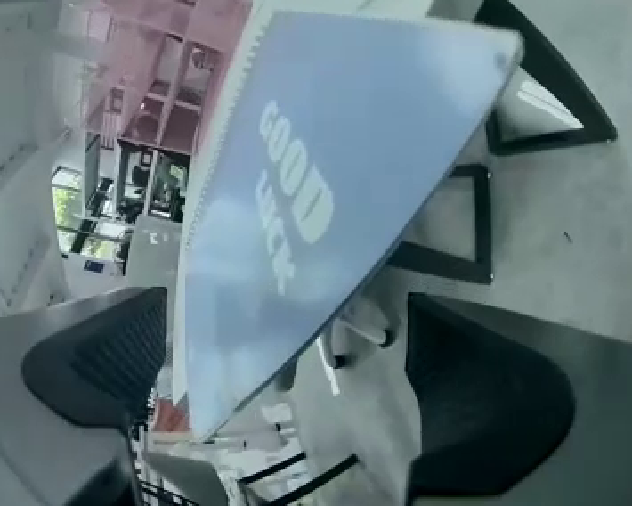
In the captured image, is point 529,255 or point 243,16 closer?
point 243,16

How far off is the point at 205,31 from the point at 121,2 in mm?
159

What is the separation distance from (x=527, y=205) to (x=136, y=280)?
1.335 metres

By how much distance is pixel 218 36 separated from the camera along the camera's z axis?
305 millimetres

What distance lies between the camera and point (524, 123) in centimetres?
60.2

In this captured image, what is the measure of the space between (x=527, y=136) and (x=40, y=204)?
538.9 cm

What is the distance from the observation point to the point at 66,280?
4.947 meters

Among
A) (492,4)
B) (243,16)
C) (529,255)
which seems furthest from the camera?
(529,255)

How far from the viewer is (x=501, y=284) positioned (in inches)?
27.34

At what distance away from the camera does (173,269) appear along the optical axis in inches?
39.05

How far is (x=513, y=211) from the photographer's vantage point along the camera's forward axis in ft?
2.166

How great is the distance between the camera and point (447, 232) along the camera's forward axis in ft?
2.681

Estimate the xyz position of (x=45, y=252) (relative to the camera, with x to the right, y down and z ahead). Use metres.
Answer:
(-4.817, 0.355, 3.644)

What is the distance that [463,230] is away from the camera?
2.541 ft

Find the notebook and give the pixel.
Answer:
[321,184]

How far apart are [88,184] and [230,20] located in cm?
370.4

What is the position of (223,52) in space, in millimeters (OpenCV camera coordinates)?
(-148, -315, 335)

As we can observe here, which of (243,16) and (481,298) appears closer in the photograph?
(243,16)
